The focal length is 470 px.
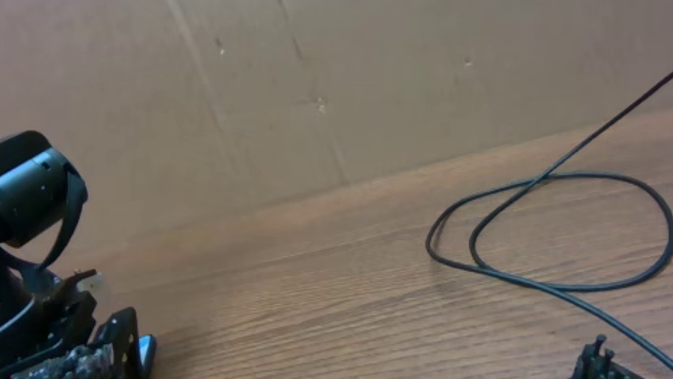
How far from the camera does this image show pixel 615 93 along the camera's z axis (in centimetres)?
54.5

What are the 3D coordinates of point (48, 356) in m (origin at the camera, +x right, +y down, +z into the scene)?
(-0.194, 0.113, 0.314)

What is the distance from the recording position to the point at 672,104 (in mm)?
533

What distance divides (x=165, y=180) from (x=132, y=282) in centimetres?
16.9

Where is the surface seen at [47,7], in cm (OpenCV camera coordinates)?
(-38.6, -24.2, 63.5)

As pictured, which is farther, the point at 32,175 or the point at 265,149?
the point at 265,149

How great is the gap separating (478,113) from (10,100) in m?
0.676

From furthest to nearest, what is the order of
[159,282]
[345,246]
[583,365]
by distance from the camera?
[159,282], [345,246], [583,365]

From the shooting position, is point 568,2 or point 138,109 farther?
point 138,109

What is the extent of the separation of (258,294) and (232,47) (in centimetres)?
32.2

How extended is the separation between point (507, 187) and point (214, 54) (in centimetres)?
40.0

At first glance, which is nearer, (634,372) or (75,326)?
(634,372)

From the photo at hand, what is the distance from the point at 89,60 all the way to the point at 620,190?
669mm

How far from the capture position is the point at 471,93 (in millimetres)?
577

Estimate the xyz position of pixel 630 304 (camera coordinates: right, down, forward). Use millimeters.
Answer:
(198, 78, 308)

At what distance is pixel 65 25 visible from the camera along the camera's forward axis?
64.0 cm

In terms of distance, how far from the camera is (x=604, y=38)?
1.717 ft

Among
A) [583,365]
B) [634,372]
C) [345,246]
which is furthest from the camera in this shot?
[345,246]

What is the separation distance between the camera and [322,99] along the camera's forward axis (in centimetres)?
61.6

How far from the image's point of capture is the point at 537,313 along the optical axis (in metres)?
0.331

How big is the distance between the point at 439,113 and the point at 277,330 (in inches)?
13.28

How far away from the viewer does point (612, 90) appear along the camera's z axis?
545mm

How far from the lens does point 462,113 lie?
0.589 meters
